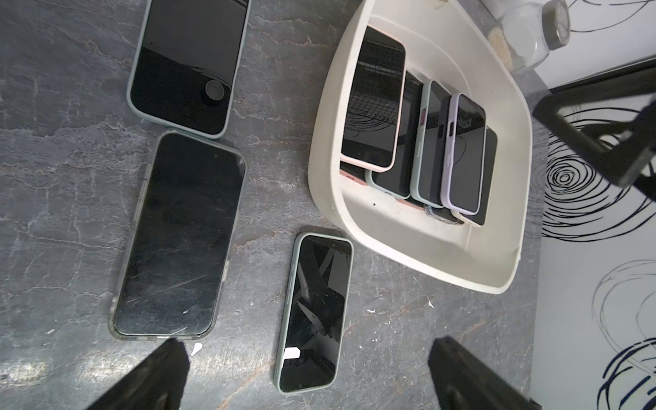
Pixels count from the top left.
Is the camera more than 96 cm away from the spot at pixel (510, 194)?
no
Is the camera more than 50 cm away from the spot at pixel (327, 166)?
no
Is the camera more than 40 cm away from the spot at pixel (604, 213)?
yes
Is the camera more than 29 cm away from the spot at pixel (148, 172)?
no
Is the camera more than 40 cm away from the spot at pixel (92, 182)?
no
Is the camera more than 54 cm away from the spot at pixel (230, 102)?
no
